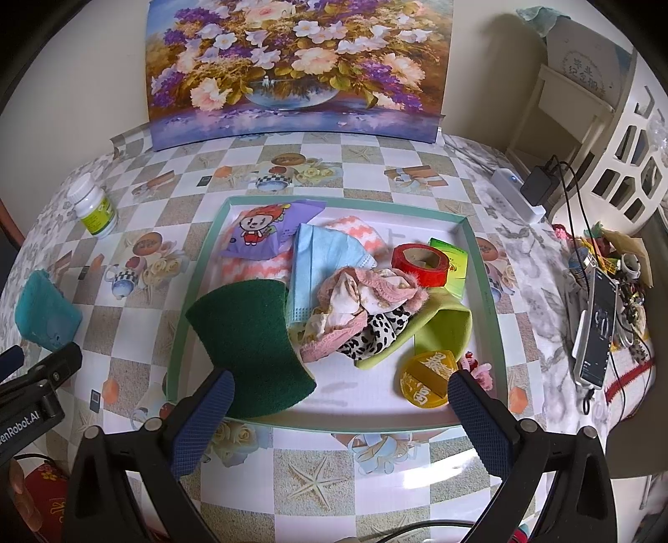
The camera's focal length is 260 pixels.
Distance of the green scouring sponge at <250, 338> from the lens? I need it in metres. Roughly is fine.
0.16
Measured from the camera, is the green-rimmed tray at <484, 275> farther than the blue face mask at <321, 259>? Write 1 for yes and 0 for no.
1
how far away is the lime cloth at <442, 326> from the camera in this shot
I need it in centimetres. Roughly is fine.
21
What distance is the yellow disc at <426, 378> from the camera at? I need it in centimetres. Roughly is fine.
19
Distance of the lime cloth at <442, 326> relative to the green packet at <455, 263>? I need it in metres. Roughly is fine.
0.07
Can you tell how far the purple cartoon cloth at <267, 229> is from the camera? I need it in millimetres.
184
